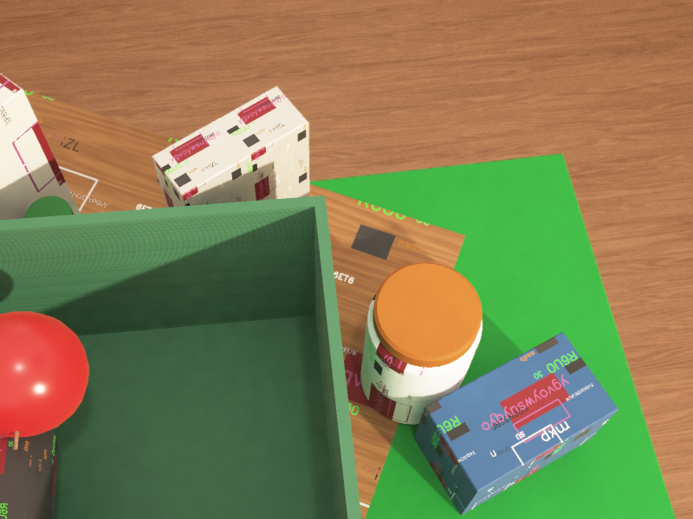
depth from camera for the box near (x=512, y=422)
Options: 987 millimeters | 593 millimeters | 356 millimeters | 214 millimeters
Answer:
593 millimeters
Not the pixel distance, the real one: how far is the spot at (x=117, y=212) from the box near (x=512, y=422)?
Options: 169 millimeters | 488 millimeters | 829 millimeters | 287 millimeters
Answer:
287 millimeters
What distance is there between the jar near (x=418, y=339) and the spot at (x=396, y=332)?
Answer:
15 millimeters
